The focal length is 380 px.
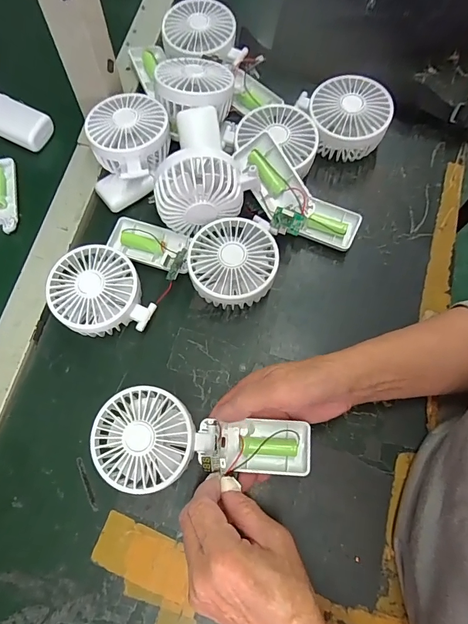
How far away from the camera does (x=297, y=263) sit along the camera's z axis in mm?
422

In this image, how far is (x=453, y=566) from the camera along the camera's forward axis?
0.241m

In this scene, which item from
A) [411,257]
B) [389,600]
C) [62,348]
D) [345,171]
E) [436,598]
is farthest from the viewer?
[345,171]

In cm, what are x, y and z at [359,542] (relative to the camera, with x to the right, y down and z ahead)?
(10.9, 20.1, 32.1)

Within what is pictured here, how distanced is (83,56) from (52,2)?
49 mm

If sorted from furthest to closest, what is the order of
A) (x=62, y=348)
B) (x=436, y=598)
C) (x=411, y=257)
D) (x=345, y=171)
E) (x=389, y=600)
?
(x=345, y=171), (x=411, y=257), (x=62, y=348), (x=389, y=600), (x=436, y=598)

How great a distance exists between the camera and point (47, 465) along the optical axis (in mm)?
340

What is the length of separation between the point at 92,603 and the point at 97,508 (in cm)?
7.5

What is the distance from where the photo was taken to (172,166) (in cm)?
36.4

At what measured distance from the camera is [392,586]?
12.12 inches

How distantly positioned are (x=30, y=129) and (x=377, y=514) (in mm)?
547

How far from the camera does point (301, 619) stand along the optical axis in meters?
0.222

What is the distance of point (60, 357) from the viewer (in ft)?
1.249

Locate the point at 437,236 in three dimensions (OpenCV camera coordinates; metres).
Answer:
(0.214, -0.078, 0.433)

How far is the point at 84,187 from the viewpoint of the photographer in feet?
1.458

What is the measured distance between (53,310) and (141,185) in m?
0.173

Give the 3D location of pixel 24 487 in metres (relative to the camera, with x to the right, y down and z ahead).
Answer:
(-0.196, 0.163, 0.331)

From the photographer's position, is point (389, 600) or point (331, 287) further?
point (331, 287)

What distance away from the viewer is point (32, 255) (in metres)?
0.408

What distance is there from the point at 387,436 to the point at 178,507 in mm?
203

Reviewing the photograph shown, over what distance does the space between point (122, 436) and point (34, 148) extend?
1.200ft

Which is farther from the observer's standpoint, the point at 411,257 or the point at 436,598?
the point at 411,257

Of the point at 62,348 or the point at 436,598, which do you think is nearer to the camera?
the point at 436,598
